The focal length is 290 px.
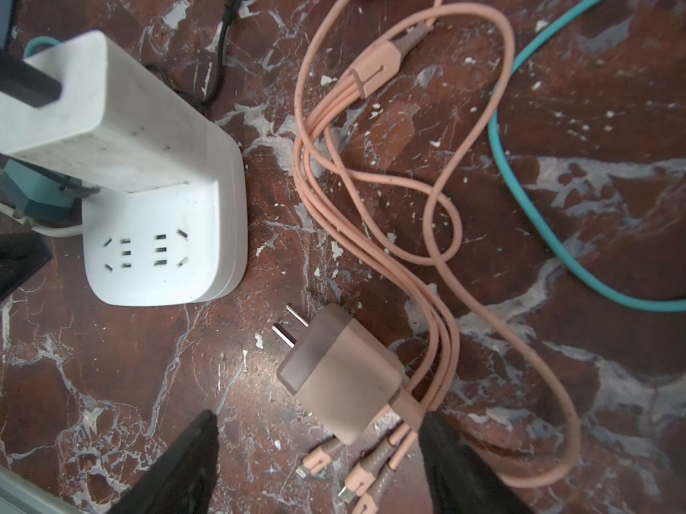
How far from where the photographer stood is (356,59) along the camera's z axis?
14.5 centimetres

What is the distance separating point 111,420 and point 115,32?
0.261m

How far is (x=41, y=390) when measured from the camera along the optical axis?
20.7 centimetres

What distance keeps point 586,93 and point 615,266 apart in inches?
2.73

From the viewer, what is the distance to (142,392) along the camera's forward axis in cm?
18.4

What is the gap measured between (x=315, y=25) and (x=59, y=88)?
12.7cm

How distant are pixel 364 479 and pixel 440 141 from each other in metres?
0.160

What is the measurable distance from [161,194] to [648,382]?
0.759 ft

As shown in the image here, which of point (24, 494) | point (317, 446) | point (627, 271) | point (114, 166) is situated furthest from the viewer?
point (24, 494)

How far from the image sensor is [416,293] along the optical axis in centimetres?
13.6

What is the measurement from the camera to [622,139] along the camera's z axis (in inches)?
5.15

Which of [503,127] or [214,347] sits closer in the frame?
[503,127]

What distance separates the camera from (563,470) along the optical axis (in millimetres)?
122

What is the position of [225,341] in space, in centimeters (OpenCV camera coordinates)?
(-7.3, 4.8, 17.1)

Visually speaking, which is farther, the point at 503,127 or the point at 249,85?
the point at 249,85

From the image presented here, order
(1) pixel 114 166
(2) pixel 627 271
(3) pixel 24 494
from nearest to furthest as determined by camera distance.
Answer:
(1) pixel 114 166, (2) pixel 627 271, (3) pixel 24 494

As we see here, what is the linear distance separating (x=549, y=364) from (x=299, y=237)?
12.9cm

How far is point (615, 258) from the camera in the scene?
13.1 centimetres

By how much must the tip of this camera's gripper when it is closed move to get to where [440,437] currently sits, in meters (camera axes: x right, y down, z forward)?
(0.036, -0.005, -0.013)

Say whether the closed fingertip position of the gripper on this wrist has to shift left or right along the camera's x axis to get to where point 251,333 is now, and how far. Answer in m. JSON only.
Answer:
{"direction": "left", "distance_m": 0.044}

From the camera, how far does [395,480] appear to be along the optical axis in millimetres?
147

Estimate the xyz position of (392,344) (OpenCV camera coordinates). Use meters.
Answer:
(0.024, 0.042, 0.149)

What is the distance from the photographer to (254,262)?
0.167m

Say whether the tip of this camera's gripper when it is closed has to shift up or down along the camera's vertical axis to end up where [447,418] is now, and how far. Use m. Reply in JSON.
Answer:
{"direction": "down", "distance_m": 0.021}

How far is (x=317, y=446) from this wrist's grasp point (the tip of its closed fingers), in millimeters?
78

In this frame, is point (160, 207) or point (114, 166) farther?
point (160, 207)

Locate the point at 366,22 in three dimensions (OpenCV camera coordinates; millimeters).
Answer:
(11, -116, 155)
